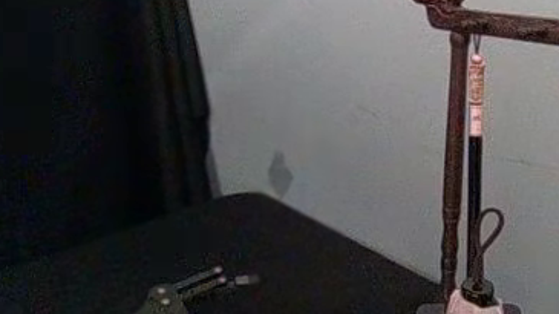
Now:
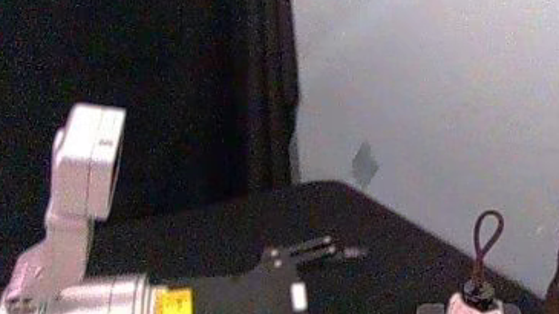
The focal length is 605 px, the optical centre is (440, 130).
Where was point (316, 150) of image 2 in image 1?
[232, 162]
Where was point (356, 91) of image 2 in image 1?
[262, 101]
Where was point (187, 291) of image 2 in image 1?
out of view
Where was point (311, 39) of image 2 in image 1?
[213, 51]
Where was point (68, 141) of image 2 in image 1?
out of view
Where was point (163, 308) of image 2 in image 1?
out of view
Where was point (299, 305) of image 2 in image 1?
out of view
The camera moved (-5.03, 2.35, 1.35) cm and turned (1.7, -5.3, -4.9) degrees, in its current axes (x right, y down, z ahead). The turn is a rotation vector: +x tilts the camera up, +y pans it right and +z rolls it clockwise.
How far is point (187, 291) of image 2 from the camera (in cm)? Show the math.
In image 1: out of view, so can't triangulate
Estimated depth ≈ 38.5 cm
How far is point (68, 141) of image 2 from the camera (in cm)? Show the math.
In image 1: out of view, so can't triangulate
Estimated depth ≈ 27.1 cm
